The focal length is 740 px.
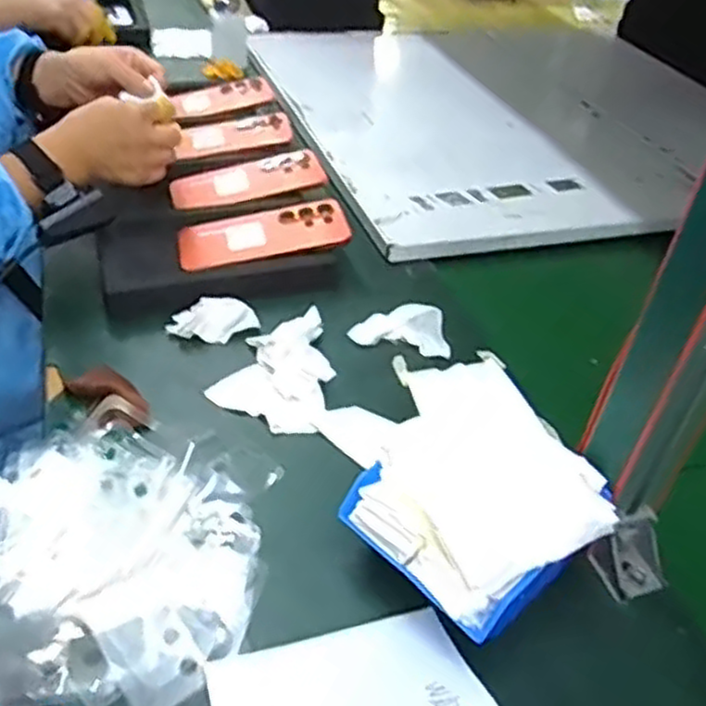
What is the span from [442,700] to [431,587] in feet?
0.205

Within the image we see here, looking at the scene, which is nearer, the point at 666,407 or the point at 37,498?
the point at 666,407

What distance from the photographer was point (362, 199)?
33.88 inches

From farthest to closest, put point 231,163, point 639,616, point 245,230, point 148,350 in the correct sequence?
1. point 231,163
2. point 245,230
3. point 148,350
4. point 639,616

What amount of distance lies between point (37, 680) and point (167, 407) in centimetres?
23.4

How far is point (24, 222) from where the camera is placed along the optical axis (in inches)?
26.11

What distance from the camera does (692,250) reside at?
390 mm

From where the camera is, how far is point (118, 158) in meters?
0.727

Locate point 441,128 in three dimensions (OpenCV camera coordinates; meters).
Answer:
(0.133, -0.338, 1.115)

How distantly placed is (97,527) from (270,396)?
17.8 cm

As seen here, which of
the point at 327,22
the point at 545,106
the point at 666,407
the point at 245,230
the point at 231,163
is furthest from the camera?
the point at 545,106

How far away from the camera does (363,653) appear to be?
0.444 m

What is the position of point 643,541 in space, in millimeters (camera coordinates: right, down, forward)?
(202, 131, 515)

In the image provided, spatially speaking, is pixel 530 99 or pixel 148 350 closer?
pixel 148 350

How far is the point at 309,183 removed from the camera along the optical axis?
83.8 cm

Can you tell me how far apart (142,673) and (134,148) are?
497 millimetres

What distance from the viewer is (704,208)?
37.7 cm

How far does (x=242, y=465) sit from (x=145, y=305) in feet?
0.665

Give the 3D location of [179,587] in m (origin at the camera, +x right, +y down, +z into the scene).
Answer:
(-0.110, 0.148, 0.468)

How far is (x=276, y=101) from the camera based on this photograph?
1006 millimetres

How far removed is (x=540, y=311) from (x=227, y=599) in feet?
1.493

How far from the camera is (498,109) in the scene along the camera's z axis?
1116mm

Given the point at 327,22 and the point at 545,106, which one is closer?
the point at 327,22
